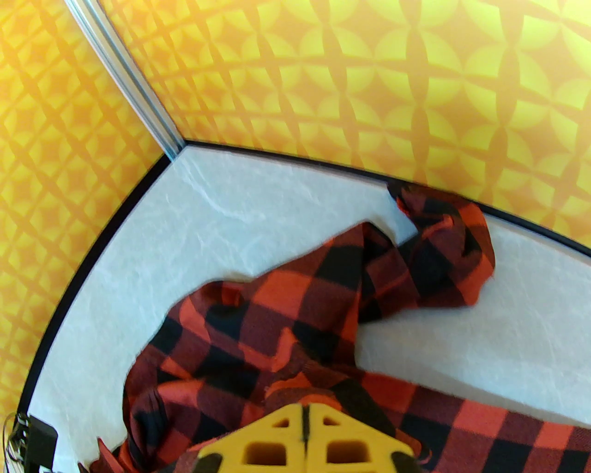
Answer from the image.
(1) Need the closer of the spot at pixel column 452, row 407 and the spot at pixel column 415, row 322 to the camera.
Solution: the spot at pixel column 452, row 407
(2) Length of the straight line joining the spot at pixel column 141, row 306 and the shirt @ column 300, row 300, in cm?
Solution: 20.2 centimeters
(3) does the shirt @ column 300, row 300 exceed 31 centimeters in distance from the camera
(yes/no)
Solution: no
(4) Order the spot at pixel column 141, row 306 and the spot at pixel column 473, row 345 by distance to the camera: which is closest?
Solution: the spot at pixel column 473, row 345
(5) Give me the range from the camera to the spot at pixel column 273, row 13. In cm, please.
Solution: 21.3 centimeters
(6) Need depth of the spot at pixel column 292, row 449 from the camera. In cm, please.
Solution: 6.2 centimeters
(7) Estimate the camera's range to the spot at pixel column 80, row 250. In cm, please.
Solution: 43.1 centimeters
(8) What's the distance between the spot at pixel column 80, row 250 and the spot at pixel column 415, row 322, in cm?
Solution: 50.6 centimeters
